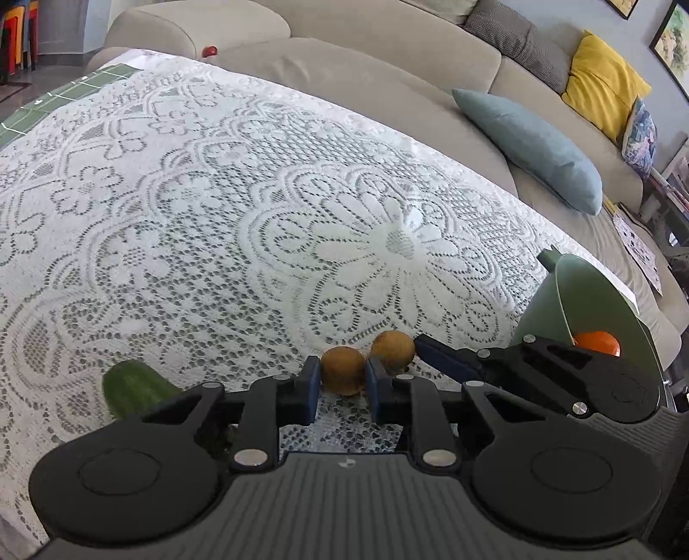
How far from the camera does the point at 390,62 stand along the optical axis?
0.92 metres

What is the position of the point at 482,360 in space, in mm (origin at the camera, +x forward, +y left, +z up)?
(153, -70, -37)

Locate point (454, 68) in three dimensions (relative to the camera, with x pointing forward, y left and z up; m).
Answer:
(0.909, -0.389, 0.788)

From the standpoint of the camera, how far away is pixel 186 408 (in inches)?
3.22

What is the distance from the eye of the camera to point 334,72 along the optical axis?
0.56 m

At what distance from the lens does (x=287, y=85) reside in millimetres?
467

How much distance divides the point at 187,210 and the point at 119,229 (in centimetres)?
5.5

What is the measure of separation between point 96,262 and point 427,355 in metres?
0.22

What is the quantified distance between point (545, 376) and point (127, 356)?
0.696 ft

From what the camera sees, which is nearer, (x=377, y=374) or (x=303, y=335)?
(x=377, y=374)

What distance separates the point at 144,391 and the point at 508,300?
0.31 m

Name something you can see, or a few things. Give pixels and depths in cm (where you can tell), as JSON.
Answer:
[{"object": "orange", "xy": [597, 343]}, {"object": "green bowl", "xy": [573, 297], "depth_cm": 25.3}, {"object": "blue cushion", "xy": [530, 147], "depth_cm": 60.0}, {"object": "beige sofa", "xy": [388, 65]}, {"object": "green cucumber", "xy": [133, 388], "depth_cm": 10.7}]

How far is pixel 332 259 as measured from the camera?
23.7 cm

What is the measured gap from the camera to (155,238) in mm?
189

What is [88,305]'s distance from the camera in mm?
143

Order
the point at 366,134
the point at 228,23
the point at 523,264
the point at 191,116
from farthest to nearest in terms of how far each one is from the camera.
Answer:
the point at 228,23
the point at 366,134
the point at 523,264
the point at 191,116

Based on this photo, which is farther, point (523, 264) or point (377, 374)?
point (523, 264)

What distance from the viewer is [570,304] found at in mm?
258
